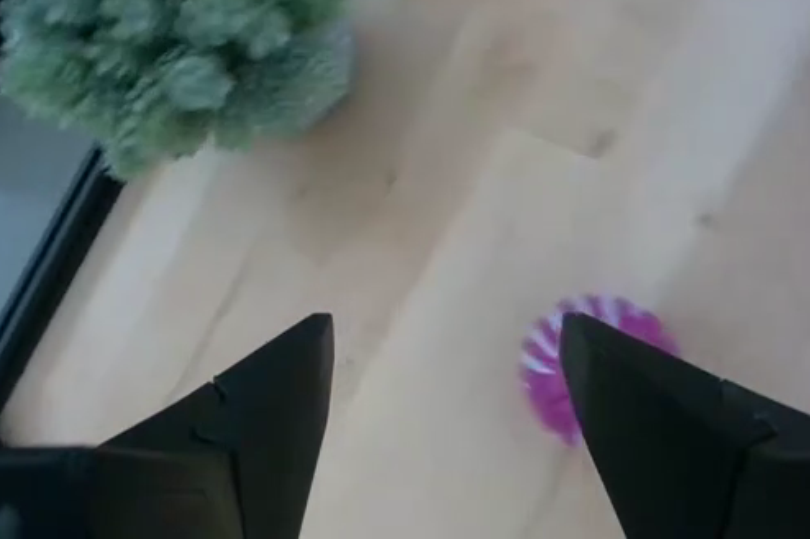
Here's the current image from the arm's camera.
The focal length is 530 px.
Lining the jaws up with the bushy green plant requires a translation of 3.5 in to the left and 2.3 in up.
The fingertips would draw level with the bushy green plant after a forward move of 4.0 in.
